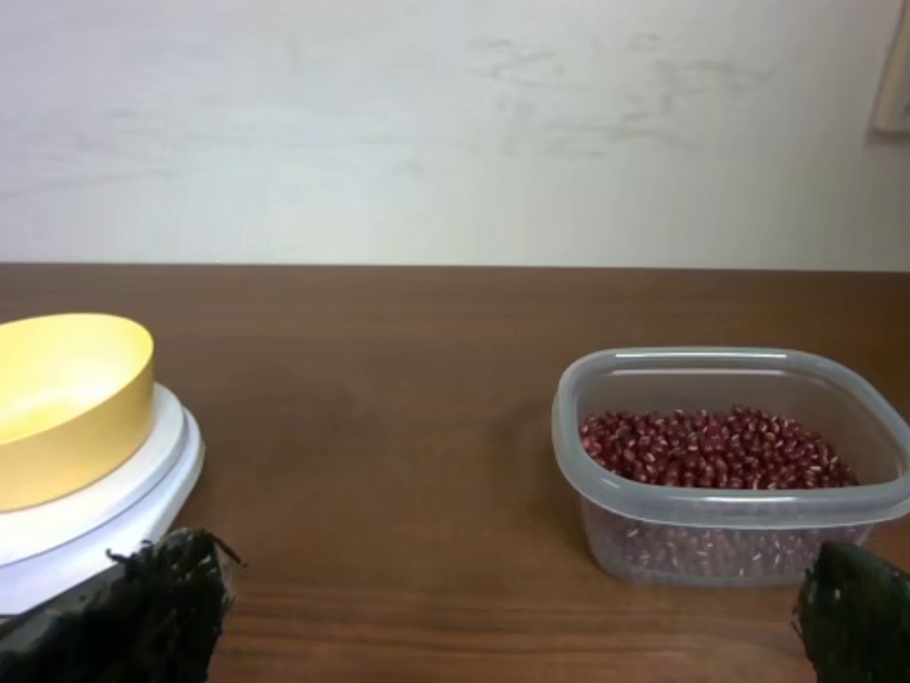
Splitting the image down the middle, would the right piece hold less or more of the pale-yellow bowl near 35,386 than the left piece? less
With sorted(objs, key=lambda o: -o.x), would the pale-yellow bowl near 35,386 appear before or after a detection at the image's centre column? after
